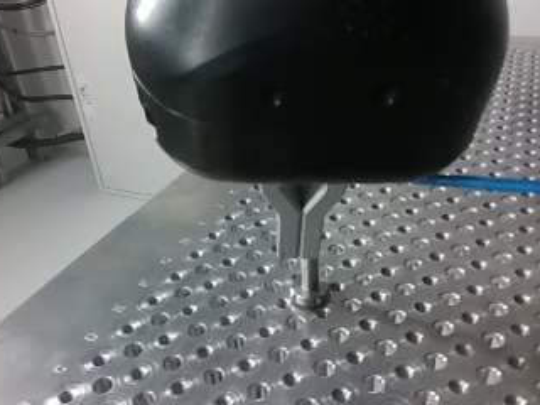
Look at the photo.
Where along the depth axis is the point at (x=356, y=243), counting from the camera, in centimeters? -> 28.4 centimeters, roughly.
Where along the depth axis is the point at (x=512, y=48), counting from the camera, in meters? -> It's about 0.583 meters away.
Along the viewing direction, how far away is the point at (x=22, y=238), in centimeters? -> About 158.2 centimeters from the camera.
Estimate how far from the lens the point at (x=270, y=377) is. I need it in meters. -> Approximately 0.206 meters.
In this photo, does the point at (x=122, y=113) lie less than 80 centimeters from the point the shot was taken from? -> no
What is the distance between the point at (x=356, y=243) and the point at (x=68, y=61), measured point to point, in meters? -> Around 1.486 meters, point to point.
